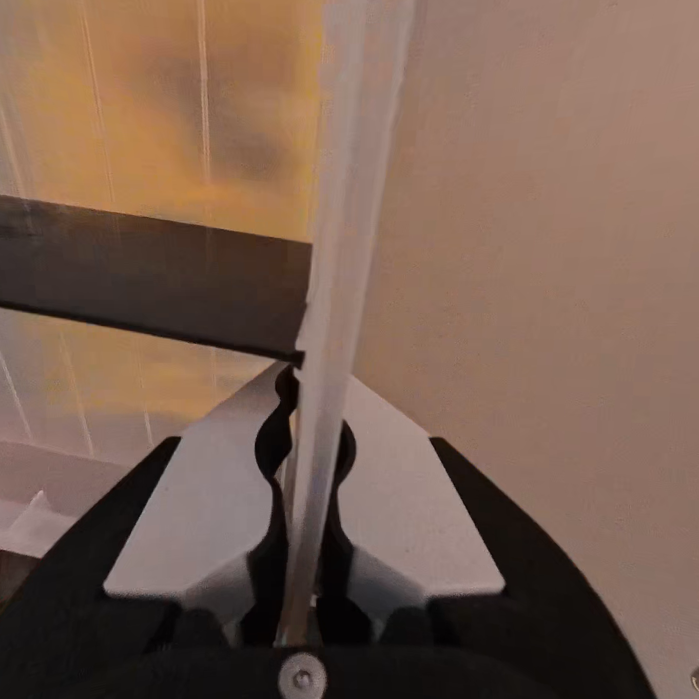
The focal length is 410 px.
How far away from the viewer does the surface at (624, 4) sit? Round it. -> 0.28m.
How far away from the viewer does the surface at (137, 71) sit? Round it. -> 0.13m.
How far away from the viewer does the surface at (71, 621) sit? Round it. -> 0.05m.
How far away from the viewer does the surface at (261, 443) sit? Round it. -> 0.09m.
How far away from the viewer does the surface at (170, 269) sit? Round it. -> 0.11m.
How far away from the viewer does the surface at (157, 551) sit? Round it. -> 0.06m.
